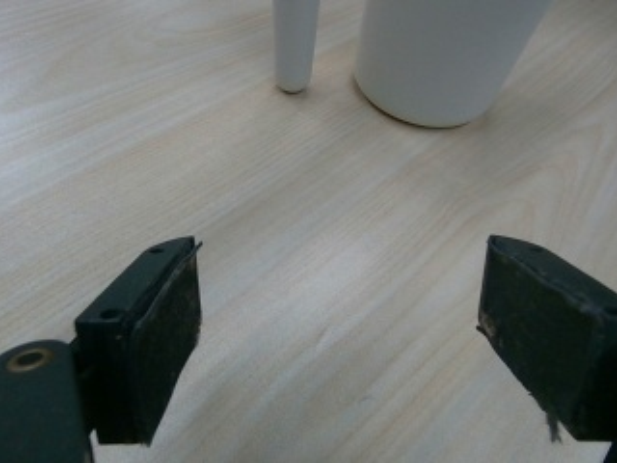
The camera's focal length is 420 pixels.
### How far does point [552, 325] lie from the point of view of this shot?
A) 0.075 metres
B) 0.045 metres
A) 0.075 metres

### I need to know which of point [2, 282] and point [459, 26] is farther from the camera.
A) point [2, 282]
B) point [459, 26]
B) point [459, 26]

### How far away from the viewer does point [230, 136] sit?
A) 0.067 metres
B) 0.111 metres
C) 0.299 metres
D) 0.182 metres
D) 0.182 metres

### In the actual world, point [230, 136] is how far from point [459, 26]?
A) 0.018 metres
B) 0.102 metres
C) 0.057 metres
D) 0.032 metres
B) 0.102 metres

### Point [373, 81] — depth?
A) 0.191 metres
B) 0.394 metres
A) 0.191 metres

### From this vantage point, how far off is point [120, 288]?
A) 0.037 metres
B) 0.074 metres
B) 0.074 metres

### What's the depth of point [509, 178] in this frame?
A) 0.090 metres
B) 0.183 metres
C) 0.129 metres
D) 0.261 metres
B) 0.183 metres

